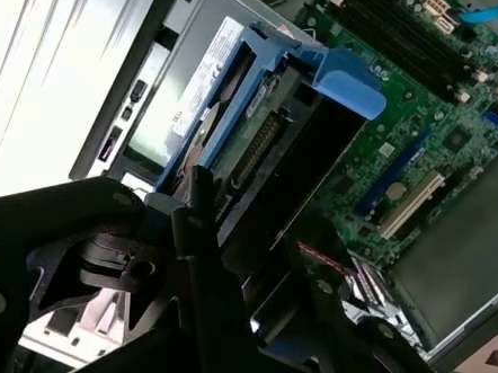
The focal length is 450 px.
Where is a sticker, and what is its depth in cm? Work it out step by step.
Position in the image: (201, 82)
Opposite edges: (173, 132), (236, 20)
Size in the image = sqrt((236 - 173)**2 + (132 - 20)**2) = 129 px
Actual size ~ 7.8 cm
Depth = focal length * actual size / size in the image = 450 * 7.8 / 129 = 27.2 cm
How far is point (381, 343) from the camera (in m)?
0.117
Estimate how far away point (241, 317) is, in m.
0.089
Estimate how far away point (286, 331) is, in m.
0.121
